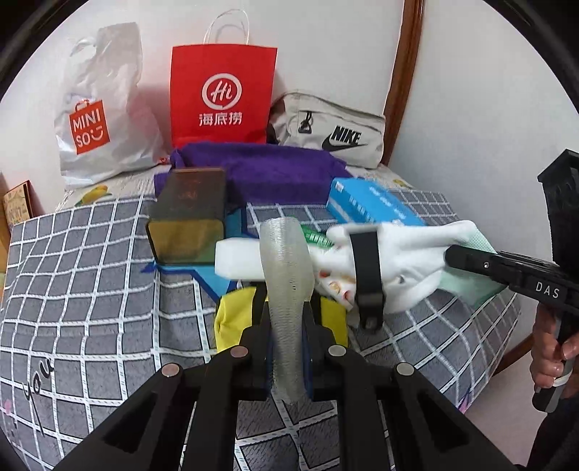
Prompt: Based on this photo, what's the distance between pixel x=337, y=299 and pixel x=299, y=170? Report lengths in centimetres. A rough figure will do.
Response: about 34 cm

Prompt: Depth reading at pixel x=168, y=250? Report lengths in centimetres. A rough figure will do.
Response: about 21 cm

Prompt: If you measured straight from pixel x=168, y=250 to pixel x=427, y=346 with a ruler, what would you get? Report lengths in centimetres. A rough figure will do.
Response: about 29 cm

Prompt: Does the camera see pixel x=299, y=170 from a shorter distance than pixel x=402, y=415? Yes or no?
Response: no

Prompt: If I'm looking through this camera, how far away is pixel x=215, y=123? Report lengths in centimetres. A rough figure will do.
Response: about 42 cm

